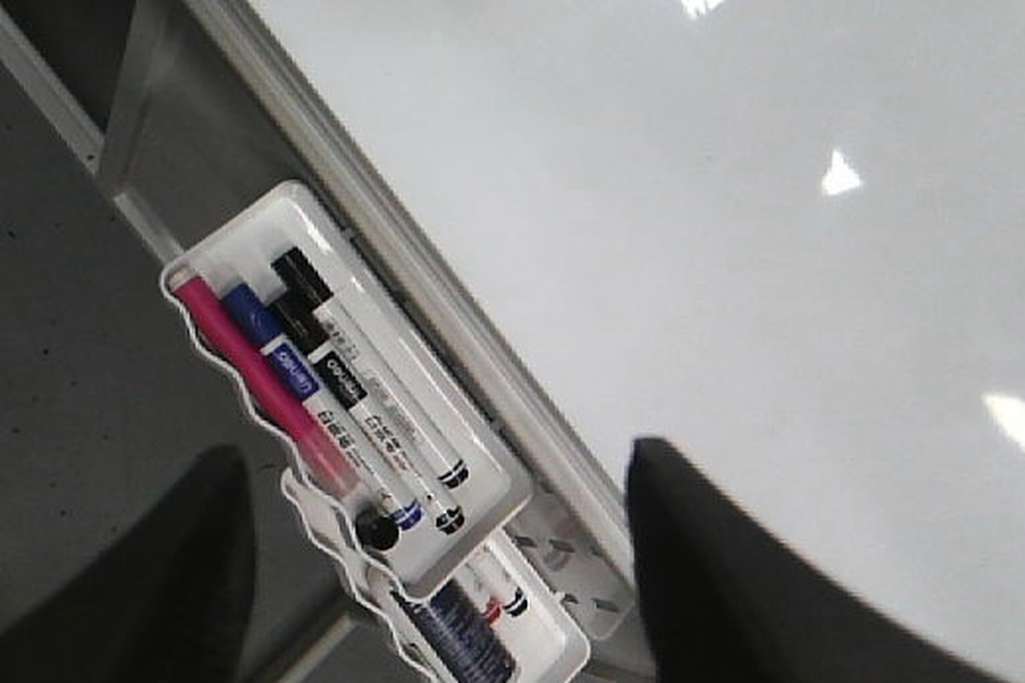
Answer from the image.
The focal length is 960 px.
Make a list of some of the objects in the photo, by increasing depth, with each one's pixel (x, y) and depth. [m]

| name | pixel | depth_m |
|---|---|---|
| pink marker | [324, 460] | 0.457 |
| blue and white marker | [243, 306] | 0.458 |
| white plastic tray | [496, 486] | 0.484 |

